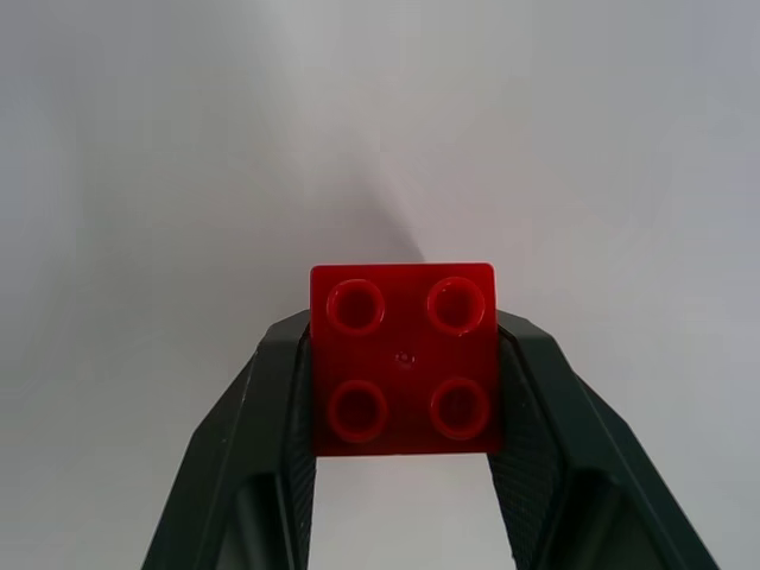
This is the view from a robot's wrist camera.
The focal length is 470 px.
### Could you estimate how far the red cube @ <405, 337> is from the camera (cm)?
7.8 cm

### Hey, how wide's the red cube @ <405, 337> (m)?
0.031 m

